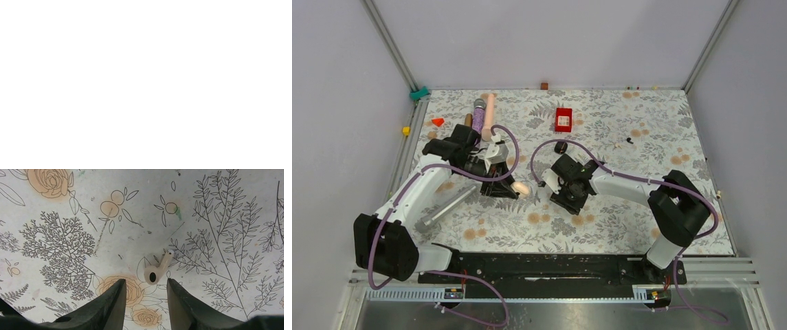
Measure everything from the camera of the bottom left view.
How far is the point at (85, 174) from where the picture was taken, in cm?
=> 12.5 cm
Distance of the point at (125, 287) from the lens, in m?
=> 0.140 m
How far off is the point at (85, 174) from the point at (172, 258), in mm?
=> 86 mm
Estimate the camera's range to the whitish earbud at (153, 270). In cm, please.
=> 16.1 cm
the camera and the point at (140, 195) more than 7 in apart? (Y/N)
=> N
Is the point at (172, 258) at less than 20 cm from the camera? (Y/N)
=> Y
